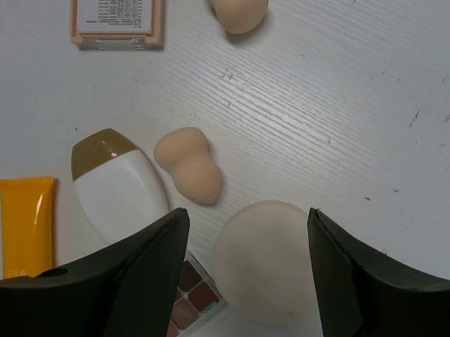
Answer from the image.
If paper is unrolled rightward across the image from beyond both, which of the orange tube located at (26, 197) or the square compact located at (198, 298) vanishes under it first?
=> the orange tube
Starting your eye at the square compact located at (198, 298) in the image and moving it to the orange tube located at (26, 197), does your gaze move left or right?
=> left
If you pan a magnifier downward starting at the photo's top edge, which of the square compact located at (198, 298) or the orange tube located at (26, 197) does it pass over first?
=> the orange tube
